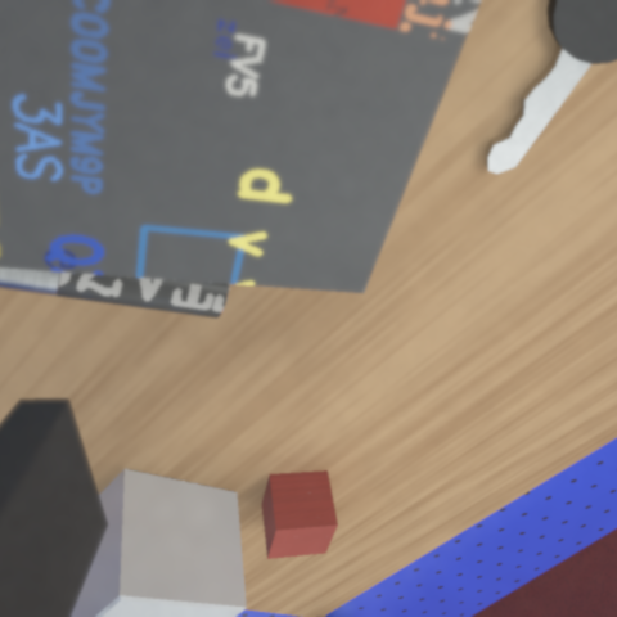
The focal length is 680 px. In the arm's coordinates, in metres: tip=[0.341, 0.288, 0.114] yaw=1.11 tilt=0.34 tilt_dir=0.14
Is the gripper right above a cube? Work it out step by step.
Cube: at (298, 514)
Going straight down, the gripper lands at: (379, 253)
Error right in the picture ≈ -0.023 m
Error up in the picture ≈ -0.124 m
Picture right, in the arm's axes = (cos(yaw), sin(yaw)) = (cos(1.11), sin(1.11)) = (0.445, 0.896)
Picture up, in the arm's axes = (-sin(yaw), cos(yaw)) = (-0.896, 0.445)
Move = error right × picture right + error up × picture up = -0.023 × (0.445, 0.896) + (-0.124) × (-0.896, 0.445) = (0.101, -0.076) m
New position = tip + move = (0.341, 0.288) + (0.101, -0.076) = (0.442, 0.212) m
Length of the move = √(0.101² + (-0.076)²) = 0.126 m
Lined up (within 0.02 m)? 0.126 ≥ 0.02, so no
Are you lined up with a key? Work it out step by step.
Key: at (572, 57)
Going straight down, the gripper lands at: (379, 253)
Error right in the picture ≈ 0.045 m
Error up in the picture ≈ 0.018 m
Picture right, in the arm's axes = (cos(yaw), sin(yaw)) = (cos(1.11), sin(1.11)) = (0.445, 0.896)
Picture up, in the arm's axes = (-sin(yaw), cos(yaw)) = (-0.896, 0.445)
Move = error right × picture right + error up × picture up = 0.045 × (0.445, 0.896) + 0.018 × (-0.896, 0.445) = (0.004, 0.048) m
New position = tip + move = (0.341, 0.288) + (0.004, 0.048) = (0.345, 0.336) m
Length of the move = √(0.004² + 0.048²) = 0.048 m
Lined up (within 0.02 m)? 0.048 ≥ 0.02, so no
